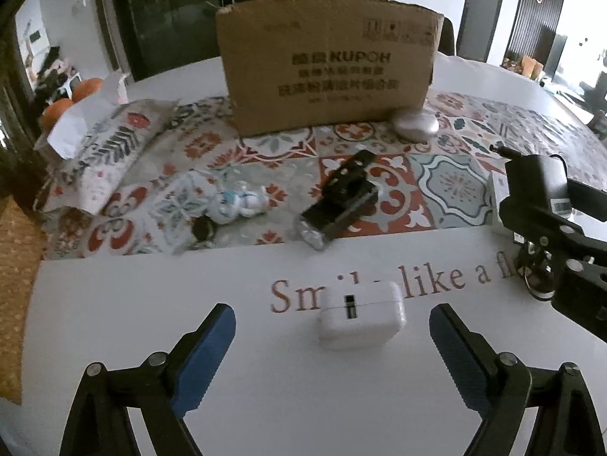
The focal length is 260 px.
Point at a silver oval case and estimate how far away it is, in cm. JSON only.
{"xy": [415, 125], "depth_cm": 26.1}
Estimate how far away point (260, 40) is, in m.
0.186
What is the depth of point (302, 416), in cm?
13.0
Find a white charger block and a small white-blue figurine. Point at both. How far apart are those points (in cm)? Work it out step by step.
White charger block: pixel (361, 321), depth ≈ 12.2 cm
Small white-blue figurine: pixel (241, 206), depth ≈ 19.7 cm
Difference across the image ≈ 10.9 cm
Depth difference = 19.7 − 12.2 = 7.5 cm
Total distance = √(difference across the image² + depth difference²) = √(10.9² + 7.5²) = 13.2 cm
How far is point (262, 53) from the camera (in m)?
0.198
